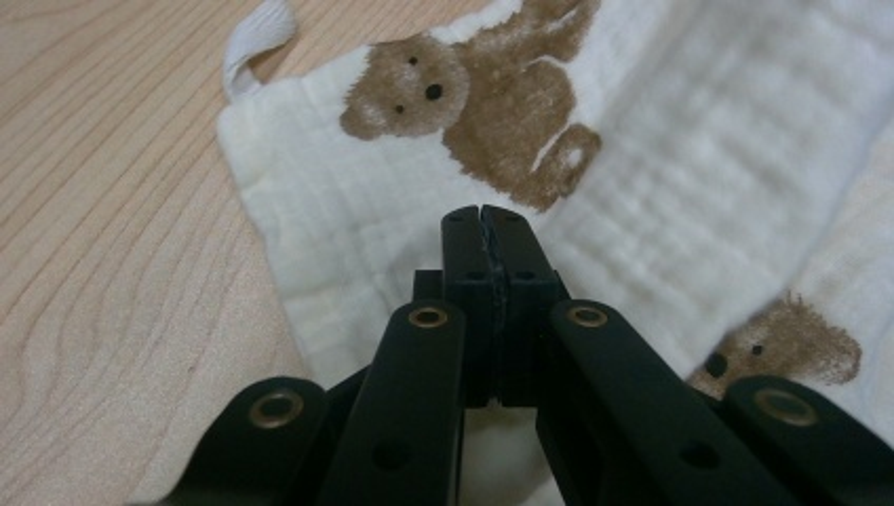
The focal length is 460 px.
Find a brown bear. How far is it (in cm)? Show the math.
Position in the image: (481, 89)
Endpoints: (346, 108), (574, 104)
Apparent size = sqrt((574 - 346)**2 + (108 - 104)**2) = 228 px
Physical size ~ 6.3 cm
Distance = focal length * physical size / apparent size = 460 * 6.3 / 228 = 12.7 cm
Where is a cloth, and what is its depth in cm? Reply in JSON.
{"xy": [538, 121], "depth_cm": 12.5}
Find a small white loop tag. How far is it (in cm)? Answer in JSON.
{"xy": [264, 30], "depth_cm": 12.9}
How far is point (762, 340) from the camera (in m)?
0.108
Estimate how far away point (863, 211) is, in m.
0.122
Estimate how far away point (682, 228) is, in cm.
10.0
